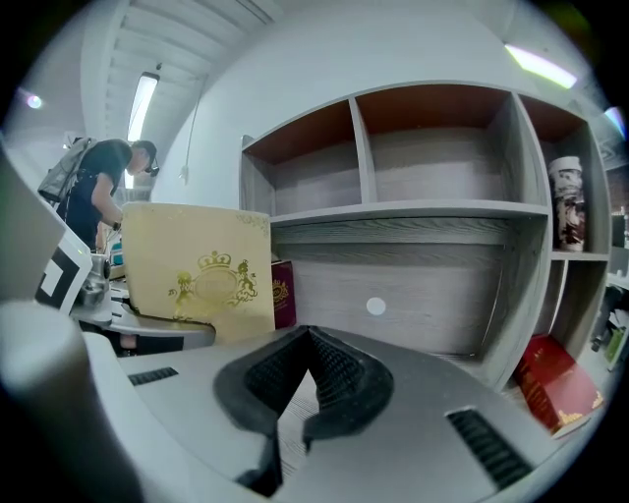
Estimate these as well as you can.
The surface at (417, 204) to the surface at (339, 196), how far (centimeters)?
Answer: ~21.4 centimetres
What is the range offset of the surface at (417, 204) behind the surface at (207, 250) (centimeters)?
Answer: Estimated 3.8 centimetres.
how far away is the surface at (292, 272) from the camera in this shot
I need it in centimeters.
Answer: 45.6 centimetres.
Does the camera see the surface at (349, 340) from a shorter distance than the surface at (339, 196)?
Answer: Yes.
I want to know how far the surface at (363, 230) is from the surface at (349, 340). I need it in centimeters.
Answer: About 27.0 centimetres, straight-line.
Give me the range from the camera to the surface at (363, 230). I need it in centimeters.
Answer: Around 31.9 centimetres.
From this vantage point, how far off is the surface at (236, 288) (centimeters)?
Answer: It's about 15.8 centimetres away.
